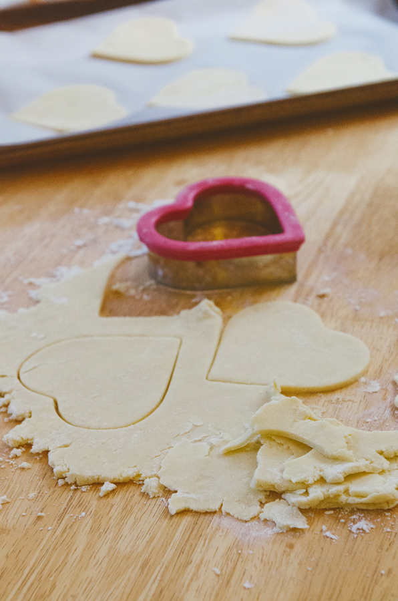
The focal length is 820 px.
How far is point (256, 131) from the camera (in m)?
0.543
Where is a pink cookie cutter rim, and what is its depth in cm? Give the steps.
Position in the image: (225, 245)
Edge pixels: (137, 229), (298, 221)
Size in the image = √((298 - 137)² + (229 - 221)²) = 161 px
Real size ≈ 7.7 cm
Distance = focal length × real size / size in the image = 820 × 7.7 / 161 = 39.2 cm
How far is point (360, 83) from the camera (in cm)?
53.9
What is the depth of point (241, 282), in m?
0.397
